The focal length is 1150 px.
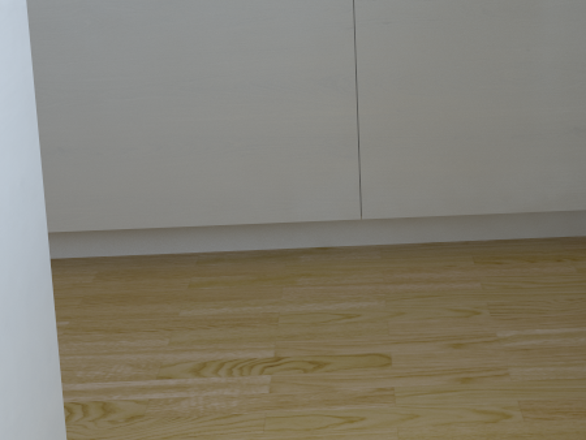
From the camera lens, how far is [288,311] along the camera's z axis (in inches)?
102

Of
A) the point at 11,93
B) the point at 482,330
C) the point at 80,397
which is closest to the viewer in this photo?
the point at 11,93

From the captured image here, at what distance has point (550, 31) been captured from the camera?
267cm

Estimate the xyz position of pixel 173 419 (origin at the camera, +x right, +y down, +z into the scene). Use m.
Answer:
(-0.21, 0.35, 2.15)

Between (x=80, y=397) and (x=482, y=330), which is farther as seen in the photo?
(x=482, y=330)

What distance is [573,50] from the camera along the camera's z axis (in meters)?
2.68

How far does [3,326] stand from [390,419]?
2.92ft

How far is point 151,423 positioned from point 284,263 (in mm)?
797

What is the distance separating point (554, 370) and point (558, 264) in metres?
0.56

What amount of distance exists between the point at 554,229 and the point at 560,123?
1.04 ft

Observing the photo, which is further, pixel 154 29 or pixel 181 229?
pixel 181 229

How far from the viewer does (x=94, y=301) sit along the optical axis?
2708 mm

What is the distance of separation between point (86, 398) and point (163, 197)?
0.70m

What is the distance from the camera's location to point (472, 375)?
2232 millimetres

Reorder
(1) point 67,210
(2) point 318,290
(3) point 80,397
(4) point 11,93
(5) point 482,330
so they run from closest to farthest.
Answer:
(4) point 11,93 < (3) point 80,397 < (5) point 482,330 < (2) point 318,290 < (1) point 67,210

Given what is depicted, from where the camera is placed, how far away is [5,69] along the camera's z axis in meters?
1.41

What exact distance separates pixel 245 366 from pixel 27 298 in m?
0.89

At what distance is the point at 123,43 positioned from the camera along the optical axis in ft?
8.93

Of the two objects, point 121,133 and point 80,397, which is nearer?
point 80,397

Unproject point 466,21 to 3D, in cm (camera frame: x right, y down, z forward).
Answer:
(41, -47, 267)

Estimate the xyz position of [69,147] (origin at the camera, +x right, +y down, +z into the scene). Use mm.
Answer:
(-531, -175, 2808)

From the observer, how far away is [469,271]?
2.74 metres

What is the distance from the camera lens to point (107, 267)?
9.55 ft
